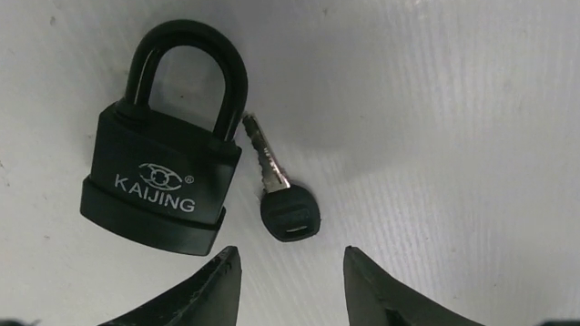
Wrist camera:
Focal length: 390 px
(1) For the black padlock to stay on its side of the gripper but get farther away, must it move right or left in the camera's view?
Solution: left
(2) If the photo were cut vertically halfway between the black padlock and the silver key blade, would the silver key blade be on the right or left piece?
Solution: right
